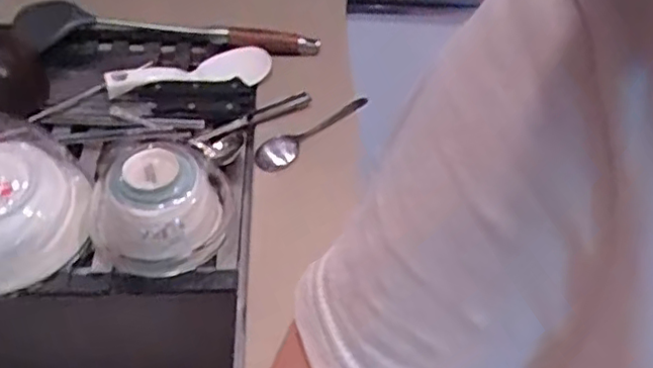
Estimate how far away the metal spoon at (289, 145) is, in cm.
72.6
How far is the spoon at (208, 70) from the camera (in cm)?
72.7
